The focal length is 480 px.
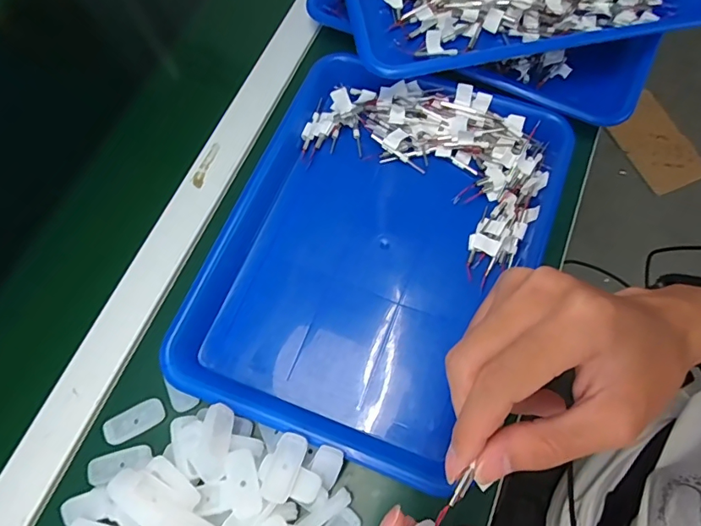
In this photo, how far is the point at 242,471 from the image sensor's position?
12.54 inches

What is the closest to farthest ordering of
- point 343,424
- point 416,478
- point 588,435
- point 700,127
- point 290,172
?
point 588,435, point 416,478, point 343,424, point 290,172, point 700,127

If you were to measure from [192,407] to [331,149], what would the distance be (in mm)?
246

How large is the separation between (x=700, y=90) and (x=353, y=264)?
1036mm

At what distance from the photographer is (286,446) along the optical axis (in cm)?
32.0

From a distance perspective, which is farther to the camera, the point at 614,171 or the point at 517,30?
the point at 614,171

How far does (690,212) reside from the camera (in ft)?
3.393

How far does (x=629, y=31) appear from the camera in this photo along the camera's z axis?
1.288ft

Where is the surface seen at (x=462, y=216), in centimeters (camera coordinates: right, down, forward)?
(9.5, -4.0, 40.4)

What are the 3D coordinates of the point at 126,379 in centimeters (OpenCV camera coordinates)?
(-16.9, 8.8, 37.6)

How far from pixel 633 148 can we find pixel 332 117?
907mm

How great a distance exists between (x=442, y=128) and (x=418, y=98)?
0.038m

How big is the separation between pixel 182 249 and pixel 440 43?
28.9 centimetres

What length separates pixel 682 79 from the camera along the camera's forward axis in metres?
1.000

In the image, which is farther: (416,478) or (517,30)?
(517,30)

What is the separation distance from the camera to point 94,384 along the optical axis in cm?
37.9

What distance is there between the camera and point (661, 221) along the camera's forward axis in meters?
1.043

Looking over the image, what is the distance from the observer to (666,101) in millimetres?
1020

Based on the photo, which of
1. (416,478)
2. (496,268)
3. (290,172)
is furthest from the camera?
(290,172)

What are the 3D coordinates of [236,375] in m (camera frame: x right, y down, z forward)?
(-0.085, 0.084, 0.369)

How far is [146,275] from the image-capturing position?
1.365 feet

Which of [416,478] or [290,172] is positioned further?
[290,172]

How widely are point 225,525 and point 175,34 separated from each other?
845mm
